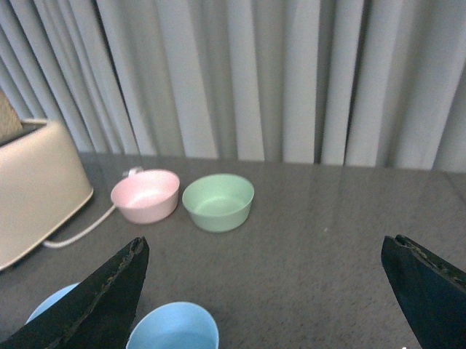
### Is the gap between the fingertips and the blue cup at (x=178, y=325) smaller than 7 inches? Return a boolean.
False

### Distance from the jaw tips to the round green plastic bowl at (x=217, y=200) along the approach axis?
14.1 inches

### Is the round green plastic bowl rightward of where the gripper currently is? Return a boolean.
False

